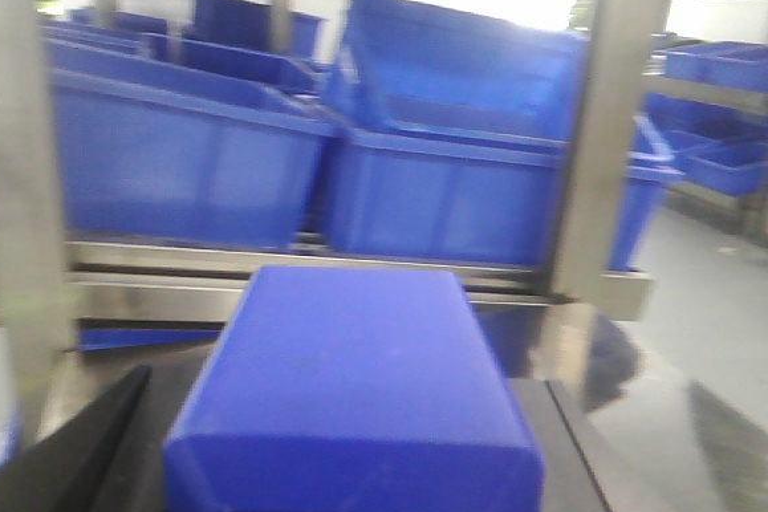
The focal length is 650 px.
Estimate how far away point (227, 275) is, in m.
0.739
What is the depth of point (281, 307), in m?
0.104
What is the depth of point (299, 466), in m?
0.072
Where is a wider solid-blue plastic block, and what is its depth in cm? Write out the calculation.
Position in the image: (353, 460)
Endpoints: (166, 443), (536, 446)
Span in pixels = √((536 − 166)² + (446 − 443)²) = 370 px
Physical span ≈ 4.1 cm
Depth = focal length × physical span / span in pixels = 650 × 4.1 / 370 = 7.2 cm
